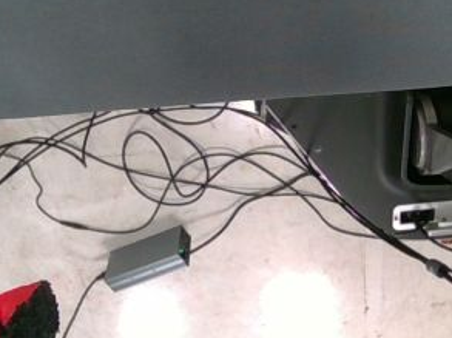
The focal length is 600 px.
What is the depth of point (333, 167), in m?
0.96
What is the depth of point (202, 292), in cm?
157.9
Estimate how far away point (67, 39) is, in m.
0.21
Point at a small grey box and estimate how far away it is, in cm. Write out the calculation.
Position in the image: (161, 253)
Edges: (104, 273), (190, 243)
Apparent size = sqrt((190 - 104)**2 + (273 - 243)**2) = 91 px
True size ~ 22.0 cm
Depth = focal length * true size / apparent size = 600 * 22.0 / 91 = 145.1 cm
